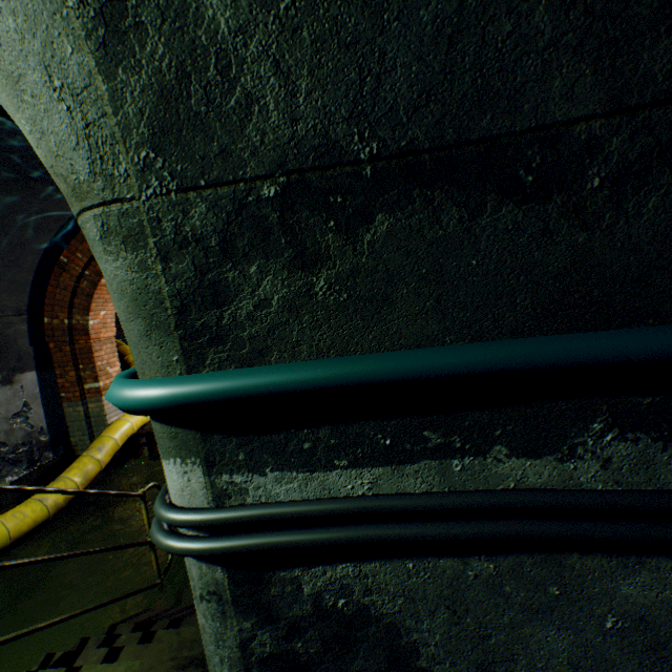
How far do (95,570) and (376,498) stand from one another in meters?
4.76

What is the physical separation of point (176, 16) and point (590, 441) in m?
1.66

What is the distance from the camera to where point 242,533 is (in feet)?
3.95

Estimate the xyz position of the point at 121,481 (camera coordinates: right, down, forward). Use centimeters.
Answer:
(-380, 257, 595)

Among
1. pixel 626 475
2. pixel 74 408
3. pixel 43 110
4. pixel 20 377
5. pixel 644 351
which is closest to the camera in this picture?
pixel 644 351

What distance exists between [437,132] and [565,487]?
3.84 feet

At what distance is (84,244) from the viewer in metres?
5.80

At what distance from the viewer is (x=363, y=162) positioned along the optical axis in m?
0.96

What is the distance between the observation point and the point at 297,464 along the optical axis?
3.93 feet

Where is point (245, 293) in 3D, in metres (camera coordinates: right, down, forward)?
(-0.29, -0.14, 1.09)

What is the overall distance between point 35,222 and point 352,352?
6.12 meters

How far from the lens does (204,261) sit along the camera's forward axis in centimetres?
107

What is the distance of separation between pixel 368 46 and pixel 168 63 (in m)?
0.52

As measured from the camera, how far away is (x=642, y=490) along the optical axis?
1.03m

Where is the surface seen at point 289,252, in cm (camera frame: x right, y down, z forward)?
(-15, -26, 105)

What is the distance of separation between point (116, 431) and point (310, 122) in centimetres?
684

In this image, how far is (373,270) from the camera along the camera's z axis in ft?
3.43

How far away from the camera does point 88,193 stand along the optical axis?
1.03m

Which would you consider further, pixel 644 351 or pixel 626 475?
pixel 626 475

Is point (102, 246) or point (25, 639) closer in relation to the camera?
point (102, 246)

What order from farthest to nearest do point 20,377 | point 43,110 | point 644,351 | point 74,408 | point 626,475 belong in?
1. point 74,408
2. point 20,377
3. point 626,475
4. point 43,110
5. point 644,351

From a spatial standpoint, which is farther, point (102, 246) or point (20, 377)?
point (20, 377)

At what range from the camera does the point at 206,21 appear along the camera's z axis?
83cm
